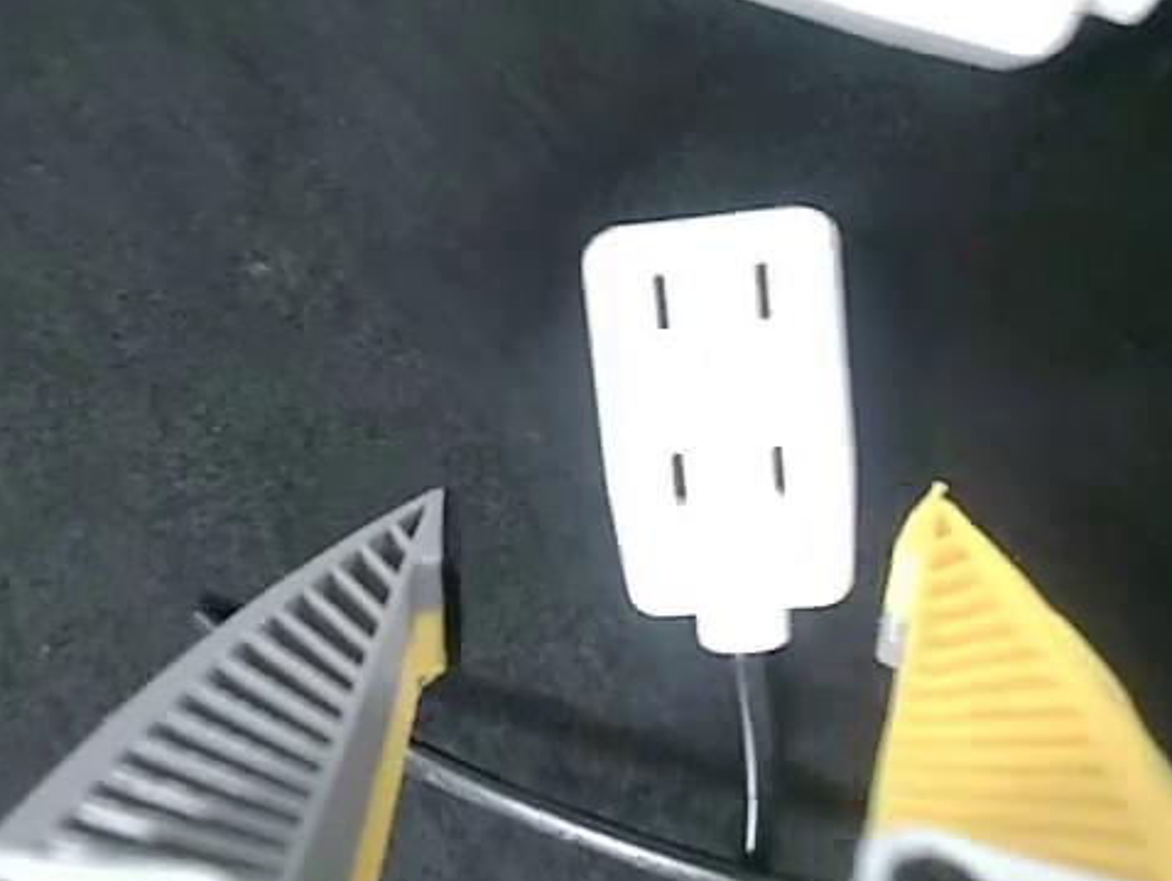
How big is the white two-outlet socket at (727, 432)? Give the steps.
True span: about 4.8 cm
Edges: (706, 217), (750, 654)
Apparent span = sqrt((750 - 706)^2 + (654 - 217)^2) = 439 px
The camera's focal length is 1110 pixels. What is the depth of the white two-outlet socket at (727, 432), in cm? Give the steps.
Distance = focal length * true span / apparent span = 1110 * 4.8 / 439 = 12.1 cm
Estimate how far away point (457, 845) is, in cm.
16.9
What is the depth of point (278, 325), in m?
0.16
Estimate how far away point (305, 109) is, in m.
0.16
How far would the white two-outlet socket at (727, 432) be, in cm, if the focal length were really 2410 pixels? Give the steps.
Distance = focal length * true span / apparent span = 2410 * 4.8 / 439 = 26.4 cm
